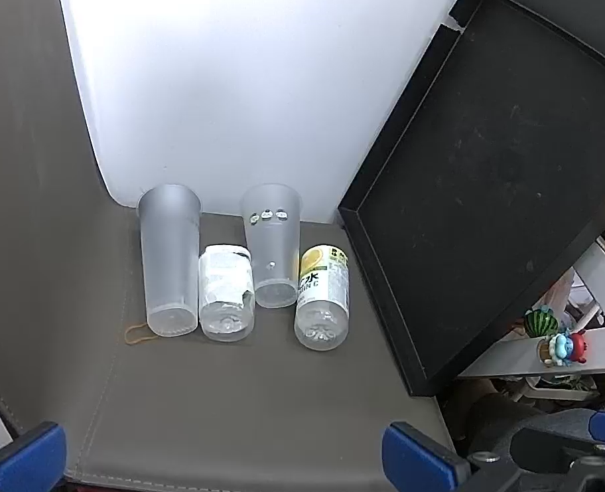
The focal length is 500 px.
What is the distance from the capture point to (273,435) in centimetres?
45.1

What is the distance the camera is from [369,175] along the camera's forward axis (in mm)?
750

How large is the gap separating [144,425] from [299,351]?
7.81 inches

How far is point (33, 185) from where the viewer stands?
39.8 cm

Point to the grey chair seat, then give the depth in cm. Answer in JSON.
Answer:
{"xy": [231, 417], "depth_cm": 45.6}

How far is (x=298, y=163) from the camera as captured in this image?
72.6 cm

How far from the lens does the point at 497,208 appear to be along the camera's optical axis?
529 millimetres

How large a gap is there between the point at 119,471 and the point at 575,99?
57.1cm

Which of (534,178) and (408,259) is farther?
(408,259)

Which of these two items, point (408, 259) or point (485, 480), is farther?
point (408, 259)

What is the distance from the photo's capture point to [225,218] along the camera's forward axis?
710 millimetres

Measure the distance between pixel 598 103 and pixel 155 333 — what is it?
52.5 cm

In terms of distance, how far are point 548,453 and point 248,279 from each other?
40.4cm

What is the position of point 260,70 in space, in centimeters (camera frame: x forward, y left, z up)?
(62.7, 4.9, 23.4)

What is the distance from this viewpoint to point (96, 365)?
0.450 m

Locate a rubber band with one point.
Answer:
(140, 334)

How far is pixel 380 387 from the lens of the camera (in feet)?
1.773

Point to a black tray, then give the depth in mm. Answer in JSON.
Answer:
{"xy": [497, 178], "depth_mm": 536}

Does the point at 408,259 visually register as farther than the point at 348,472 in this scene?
Yes

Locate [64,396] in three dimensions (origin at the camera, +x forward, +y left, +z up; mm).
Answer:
(394, 214, -134)
